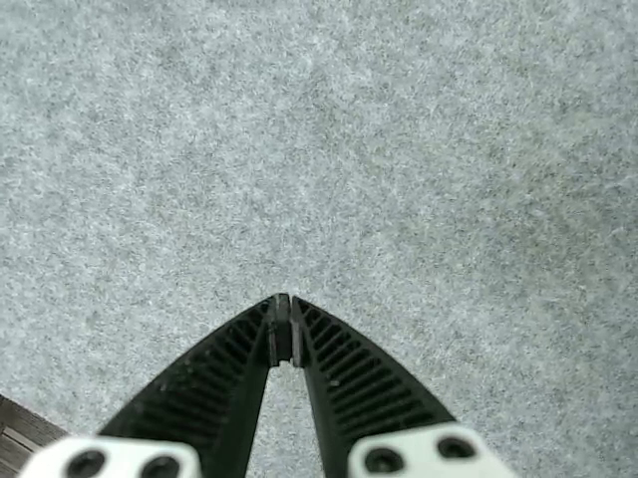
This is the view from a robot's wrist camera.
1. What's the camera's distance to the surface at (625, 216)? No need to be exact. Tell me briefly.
The range from the camera to the surface at (625, 216) is 9 in.
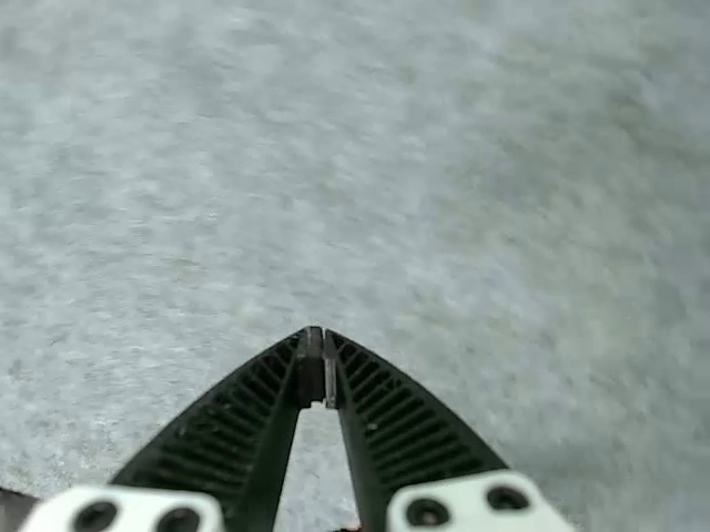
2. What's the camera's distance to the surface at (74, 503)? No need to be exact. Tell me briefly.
The range from the camera to the surface at (74, 503) is 3 in.
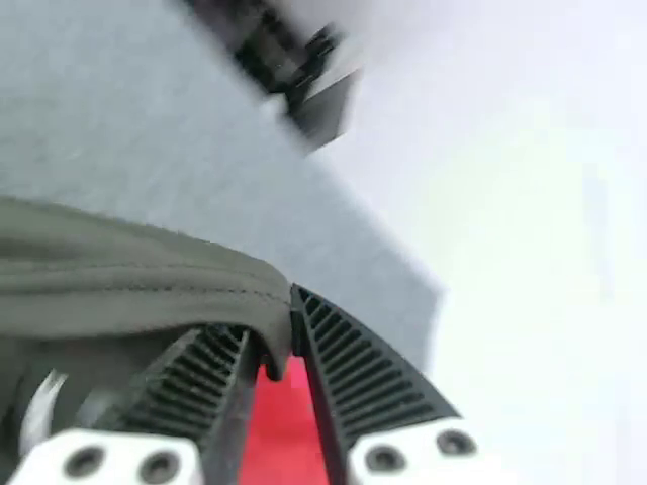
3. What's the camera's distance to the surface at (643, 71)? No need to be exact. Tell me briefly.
The range from the camera to the surface at (643, 71) is 28 in.
